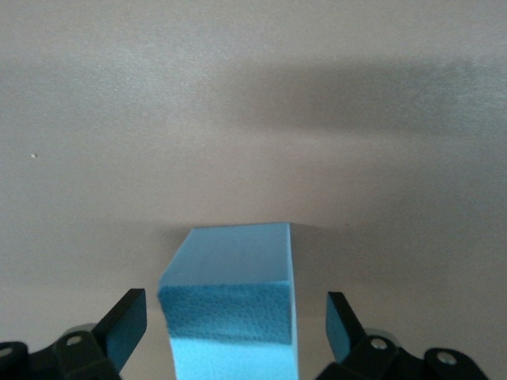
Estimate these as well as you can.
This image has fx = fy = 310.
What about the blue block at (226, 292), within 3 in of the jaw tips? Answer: yes
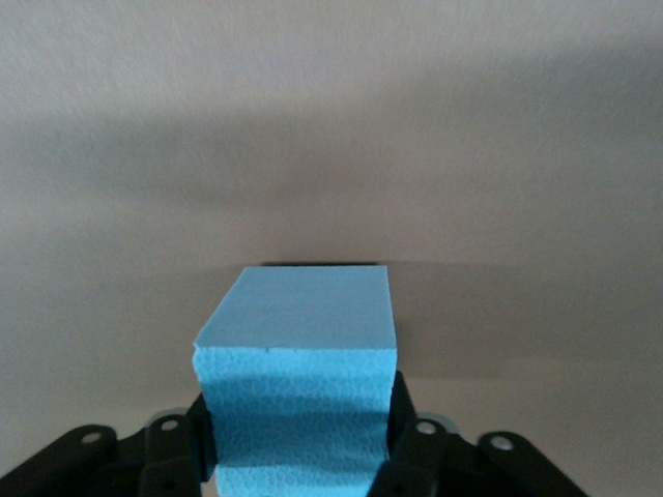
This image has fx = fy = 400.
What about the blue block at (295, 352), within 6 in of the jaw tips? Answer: yes
